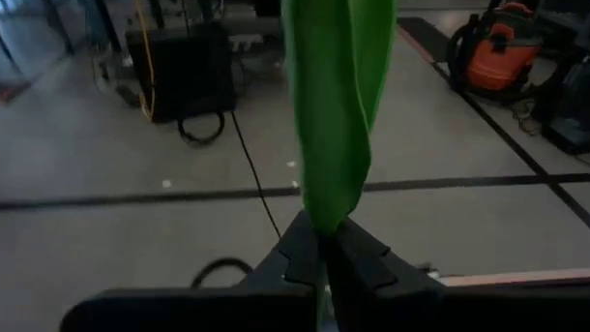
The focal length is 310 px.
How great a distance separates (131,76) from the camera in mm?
2608

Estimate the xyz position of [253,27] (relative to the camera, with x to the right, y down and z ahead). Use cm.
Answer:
(-33.7, -113.2, 257.9)

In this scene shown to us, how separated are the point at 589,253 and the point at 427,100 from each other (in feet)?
4.930

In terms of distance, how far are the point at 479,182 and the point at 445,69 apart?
1.644 m

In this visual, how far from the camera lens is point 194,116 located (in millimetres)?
2270

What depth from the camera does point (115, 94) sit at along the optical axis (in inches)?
102.29

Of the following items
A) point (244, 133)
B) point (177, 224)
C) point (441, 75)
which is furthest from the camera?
point (441, 75)

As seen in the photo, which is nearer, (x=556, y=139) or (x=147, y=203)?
(x=147, y=203)

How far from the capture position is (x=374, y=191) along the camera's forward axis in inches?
69.08

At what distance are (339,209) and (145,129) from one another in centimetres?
239.4

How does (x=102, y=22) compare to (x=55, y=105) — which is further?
(x=102, y=22)

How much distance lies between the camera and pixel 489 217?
63.17 inches

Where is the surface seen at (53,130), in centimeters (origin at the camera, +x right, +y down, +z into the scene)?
(-170.0, -25.2, 219.2)

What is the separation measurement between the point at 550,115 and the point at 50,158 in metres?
3.320

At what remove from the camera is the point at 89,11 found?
3.192m

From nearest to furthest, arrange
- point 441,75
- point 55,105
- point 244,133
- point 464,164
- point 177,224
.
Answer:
1. point 177,224
2. point 464,164
3. point 244,133
4. point 55,105
5. point 441,75

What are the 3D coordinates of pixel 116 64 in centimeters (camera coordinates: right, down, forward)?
(-153.6, -87.3, 269.5)

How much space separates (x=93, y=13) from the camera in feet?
10.505

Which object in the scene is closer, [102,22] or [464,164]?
[464,164]

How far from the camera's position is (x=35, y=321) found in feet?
3.872

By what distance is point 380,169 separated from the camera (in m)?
1.901

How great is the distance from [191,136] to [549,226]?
2098 mm

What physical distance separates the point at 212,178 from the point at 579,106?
2.333 metres
